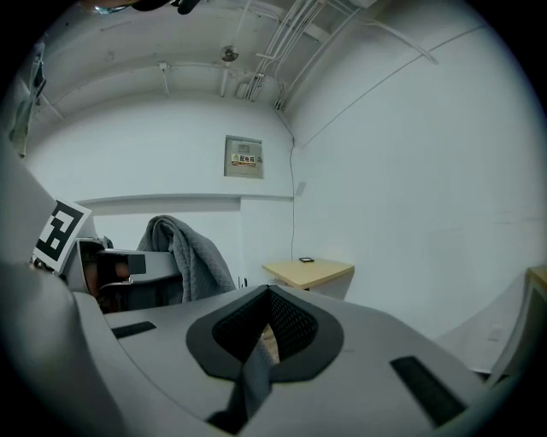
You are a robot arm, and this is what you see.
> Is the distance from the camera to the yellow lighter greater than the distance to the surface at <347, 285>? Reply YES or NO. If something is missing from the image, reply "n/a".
n/a
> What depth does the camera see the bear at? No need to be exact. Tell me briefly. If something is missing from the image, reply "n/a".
n/a
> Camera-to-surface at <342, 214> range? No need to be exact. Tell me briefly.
Roughly 1.0 m from the viewpoint.
